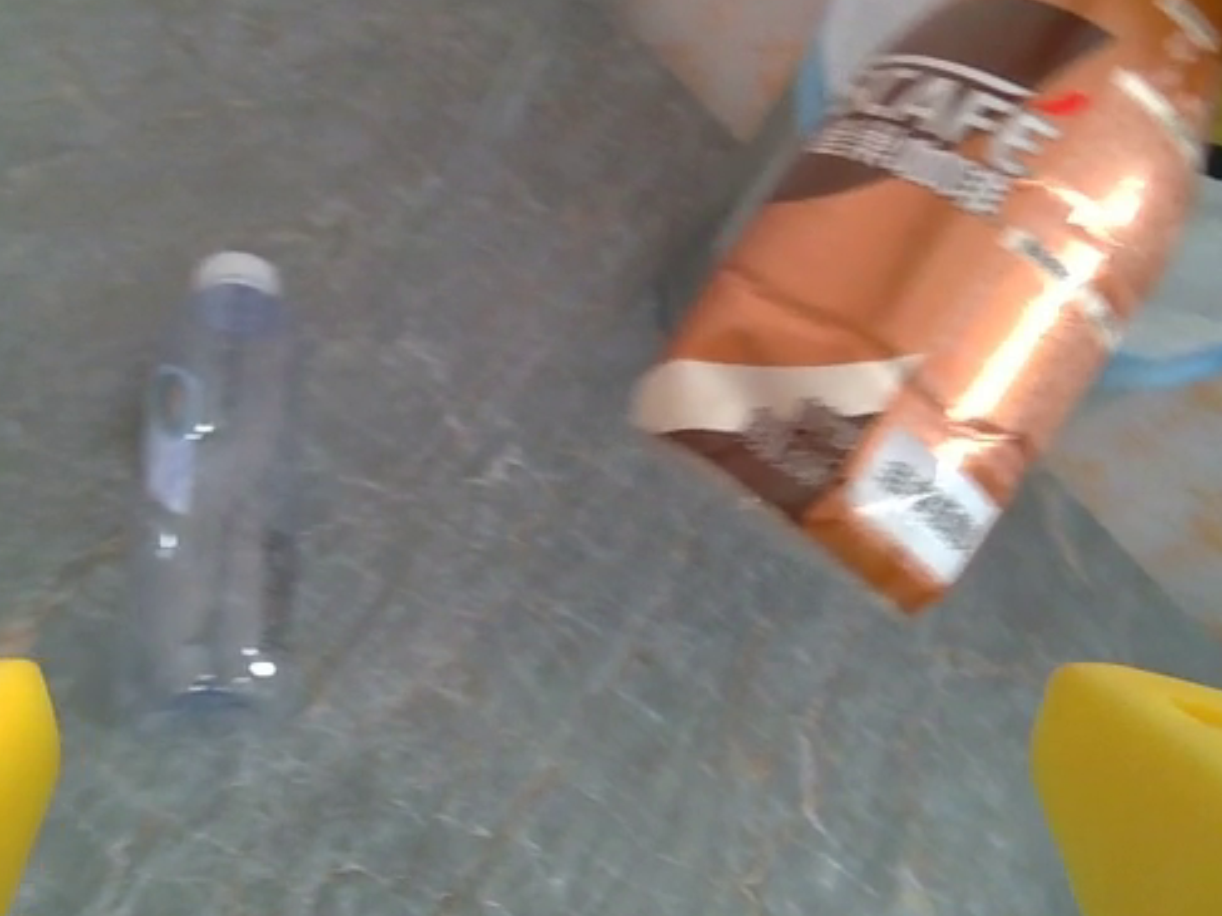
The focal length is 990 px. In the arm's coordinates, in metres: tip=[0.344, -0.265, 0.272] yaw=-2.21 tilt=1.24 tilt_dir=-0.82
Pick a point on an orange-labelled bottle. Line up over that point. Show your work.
Orange-labelled bottle: at (969, 269)
Spot straight below the gripper: below the image
Error right in the image ≈ 0.059 m
Error up in the image ≈ 0.066 m
Image right, in the arm's axes = (cos(yaw), sin(yaw)) = (cos(-2.21), sin(-2.21)) = (-0.597, -0.803)
Image up, in the arm's axes = (-sin(yaw), cos(yaw)) = (0.803, -0.597)
Move = error right × image right + error up × image up = 0.059 × (-0.597, -0.803) + 0.066 × (0.803, -0.597) = (0.018, -0.087) m
New position = tip + move = (0.344, -0.265) + (0.018, -0.087) = (0.362, -0.352) m
Length of the move = √(0.018² + (-0.087)²) = 0.089 m
Lined up to begin with (within 0.02 m)? 0.089 ≥ 0.02, so no
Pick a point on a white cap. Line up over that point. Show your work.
White cap: at (239, 272)
Spot straight below the gripper: below the image
Error right in the image ≈ -0.030 m
Error up in the image ≈ 0.245 m
Image right, in the arm's axes = (cos(yaw), sin(yaw)) = (cos(-2.21), sin(-2.21)) = (-0.597, -0.803)
Image up, in the arm's axes = (-sin(yaw), cos(yaw)) = (0.803, -0.597)
Move = error right × image right + error up × image up = -0.030 × (-0.597, -0.803) + 0.245 × (0.803, -0.597) = (0.215, -0.122) m
New position = tip + move = (0.344, -0.265) + (0.215, -0.122) = (0.559, -0.387) m
Length of the move = √(0.215² + (-0.122)²) = 0.247 m
Lined up to begin with (within 0.02 m)? 0.247 ≥ 0.02, so no
